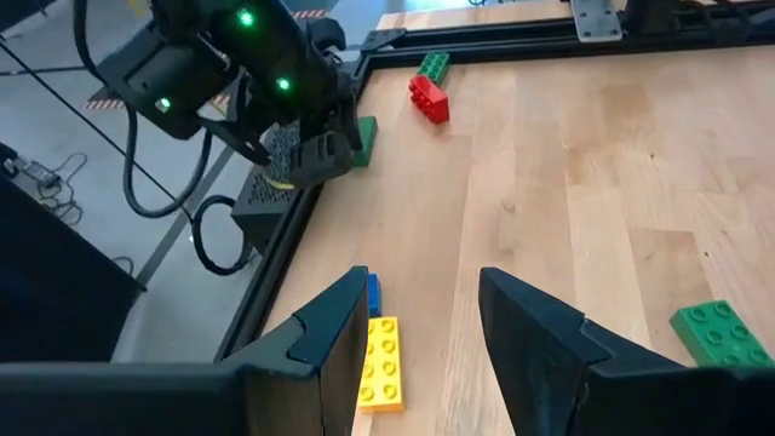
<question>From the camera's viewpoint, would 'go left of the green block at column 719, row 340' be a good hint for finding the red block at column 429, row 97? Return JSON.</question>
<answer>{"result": "yes"}</answer>
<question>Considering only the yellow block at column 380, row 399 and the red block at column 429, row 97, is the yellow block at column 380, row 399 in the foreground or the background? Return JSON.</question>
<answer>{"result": "the foreground"}</answer>
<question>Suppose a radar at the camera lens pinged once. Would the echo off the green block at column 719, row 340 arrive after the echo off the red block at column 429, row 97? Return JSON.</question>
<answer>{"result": "no"}</answer>
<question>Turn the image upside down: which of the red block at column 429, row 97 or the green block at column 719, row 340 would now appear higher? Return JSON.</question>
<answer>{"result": "the green block"}</answer>
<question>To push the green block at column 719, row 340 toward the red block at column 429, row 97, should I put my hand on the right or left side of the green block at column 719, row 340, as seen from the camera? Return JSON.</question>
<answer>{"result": "right"}</answer>
